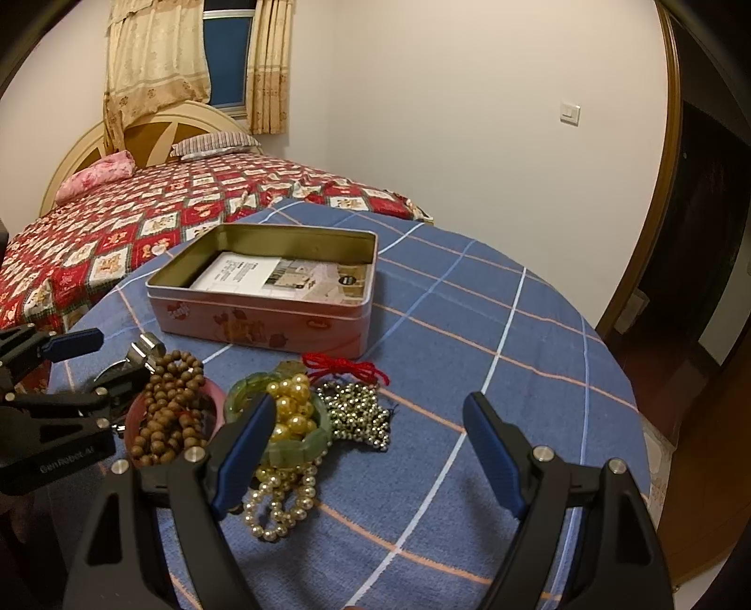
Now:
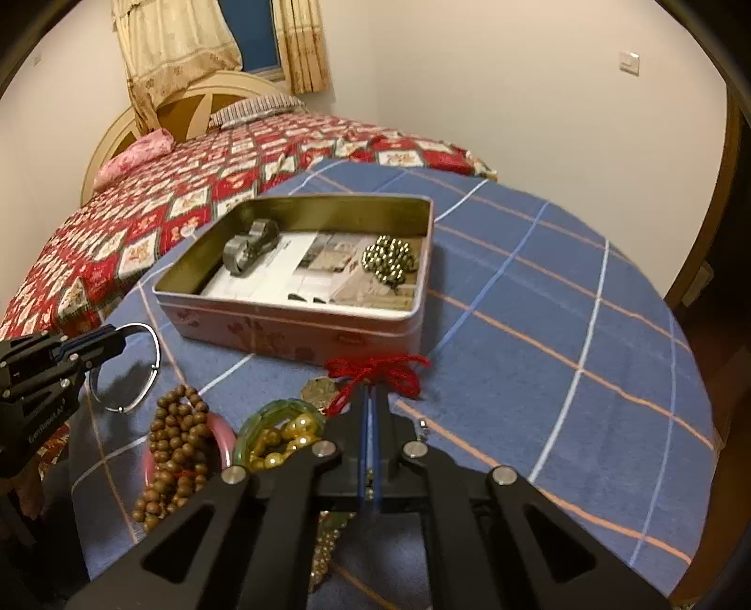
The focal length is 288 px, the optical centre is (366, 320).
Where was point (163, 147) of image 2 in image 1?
[125, 170]
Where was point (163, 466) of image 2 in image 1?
[162, 409]
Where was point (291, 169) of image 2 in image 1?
[253, 206]
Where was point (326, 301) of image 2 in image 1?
hidden
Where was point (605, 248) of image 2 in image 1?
[522, 273]
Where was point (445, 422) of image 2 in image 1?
[391, 388]
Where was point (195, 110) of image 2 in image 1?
[159, 137]
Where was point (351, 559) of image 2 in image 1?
[328, 494]
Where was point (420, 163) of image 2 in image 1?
[366, 208]
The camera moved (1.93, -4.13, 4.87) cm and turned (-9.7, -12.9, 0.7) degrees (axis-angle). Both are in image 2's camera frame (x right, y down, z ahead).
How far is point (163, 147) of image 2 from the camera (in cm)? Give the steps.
Same point in image 1: (125, 170)
Lens distortion: too large to triangulate
Estimated depth ≈ 117.9 cm
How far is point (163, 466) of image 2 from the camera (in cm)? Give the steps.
Same point in image 1: (162, 409)
Lens distortion: too large to triangulate
Estimated depth ≈ 9.9 cm
